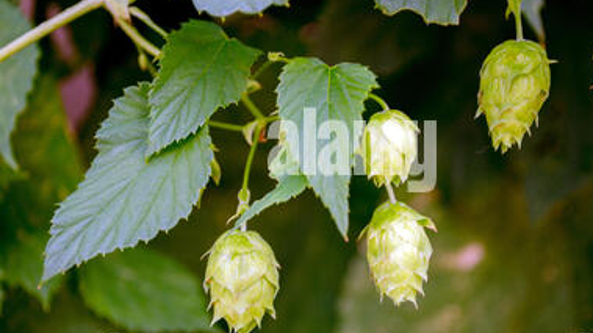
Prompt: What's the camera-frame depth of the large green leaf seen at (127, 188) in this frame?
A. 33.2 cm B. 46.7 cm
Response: A

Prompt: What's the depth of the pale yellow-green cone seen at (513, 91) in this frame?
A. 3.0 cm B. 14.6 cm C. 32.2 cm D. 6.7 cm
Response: C

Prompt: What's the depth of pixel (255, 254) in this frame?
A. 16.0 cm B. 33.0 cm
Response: B

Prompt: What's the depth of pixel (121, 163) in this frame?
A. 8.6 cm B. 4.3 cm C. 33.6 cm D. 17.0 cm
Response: C

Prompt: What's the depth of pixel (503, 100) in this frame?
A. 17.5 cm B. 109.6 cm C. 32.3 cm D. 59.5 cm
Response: C

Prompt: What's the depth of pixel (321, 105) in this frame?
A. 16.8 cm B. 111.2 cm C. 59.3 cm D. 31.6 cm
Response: D

